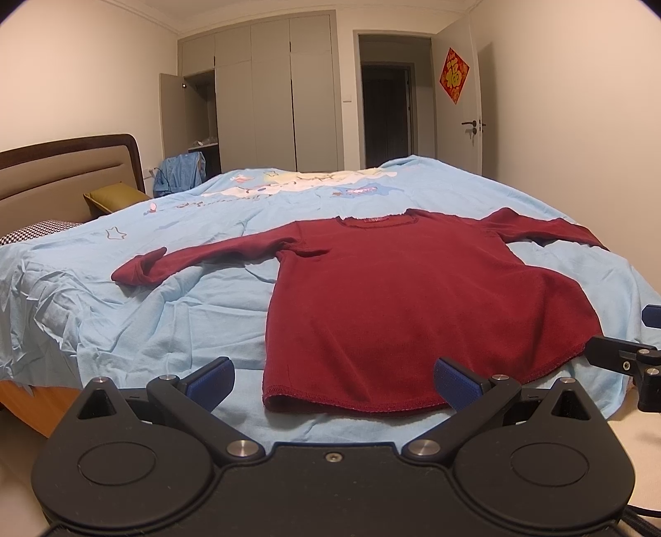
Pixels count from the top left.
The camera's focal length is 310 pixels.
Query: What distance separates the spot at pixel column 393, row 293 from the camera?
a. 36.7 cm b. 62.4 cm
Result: a
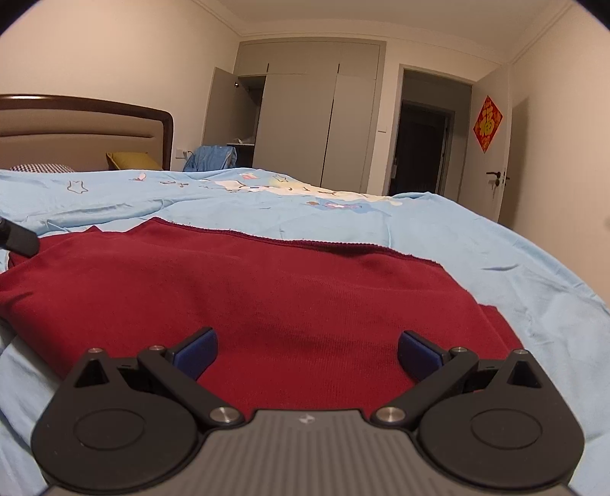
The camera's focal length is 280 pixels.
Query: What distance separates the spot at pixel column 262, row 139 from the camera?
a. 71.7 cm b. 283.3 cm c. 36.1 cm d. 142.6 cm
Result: b
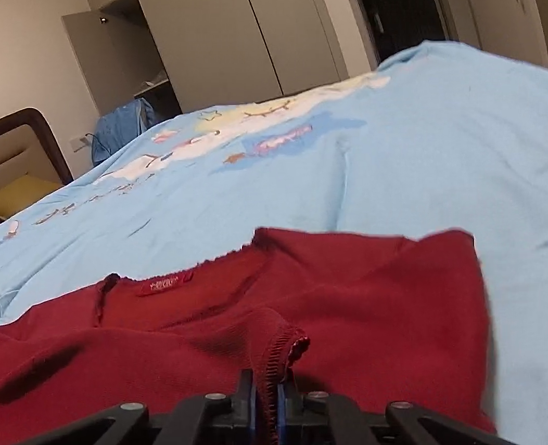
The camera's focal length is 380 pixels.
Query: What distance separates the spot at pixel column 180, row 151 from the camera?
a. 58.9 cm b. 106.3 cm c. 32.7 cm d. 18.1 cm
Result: b
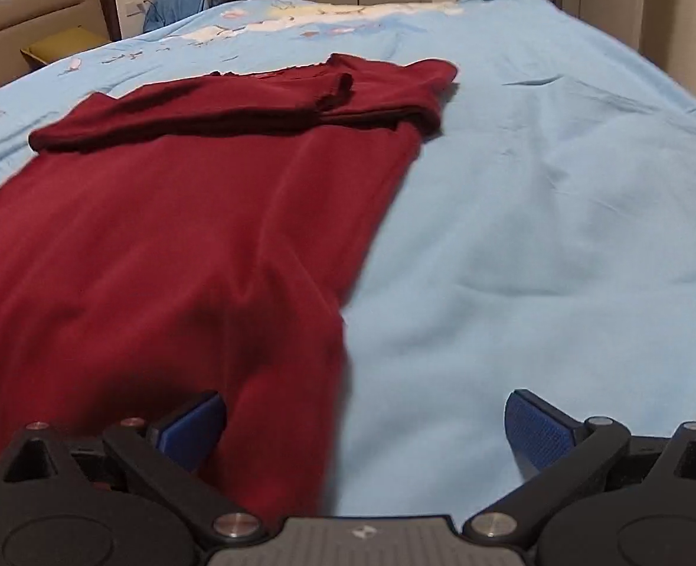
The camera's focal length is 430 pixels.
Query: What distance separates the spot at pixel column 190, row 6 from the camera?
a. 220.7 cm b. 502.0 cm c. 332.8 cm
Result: a
